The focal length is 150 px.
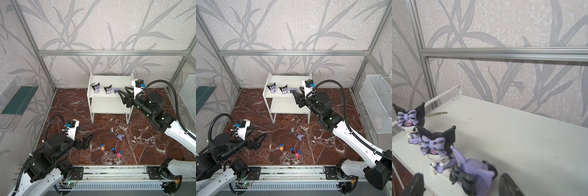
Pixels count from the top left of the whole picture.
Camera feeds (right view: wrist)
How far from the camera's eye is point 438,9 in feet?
1.933

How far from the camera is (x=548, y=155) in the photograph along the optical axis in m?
0.207

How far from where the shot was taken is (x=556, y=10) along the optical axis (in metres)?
0.429

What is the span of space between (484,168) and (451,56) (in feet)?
1.962

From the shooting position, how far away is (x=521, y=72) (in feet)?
1.783

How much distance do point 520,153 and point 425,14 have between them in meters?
0.692

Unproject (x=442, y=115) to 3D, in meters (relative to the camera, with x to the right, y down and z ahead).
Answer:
(-0.100, 0.034, 0.291)

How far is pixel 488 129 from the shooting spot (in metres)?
0.251

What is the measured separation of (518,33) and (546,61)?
0.383 ft

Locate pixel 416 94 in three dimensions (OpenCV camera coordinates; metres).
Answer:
(-0.411, -0.021, 0.751)

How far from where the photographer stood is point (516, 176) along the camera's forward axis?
182 mm

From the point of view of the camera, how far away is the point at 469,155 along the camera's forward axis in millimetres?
206

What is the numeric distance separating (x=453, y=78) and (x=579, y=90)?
50.1 cm

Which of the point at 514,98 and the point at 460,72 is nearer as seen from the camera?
the point at 514,98

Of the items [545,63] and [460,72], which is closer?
[545,63]

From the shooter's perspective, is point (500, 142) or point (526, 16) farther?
point (526, 16)

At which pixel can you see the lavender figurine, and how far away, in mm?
[476,175], 138 mm

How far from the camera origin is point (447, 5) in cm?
56.4
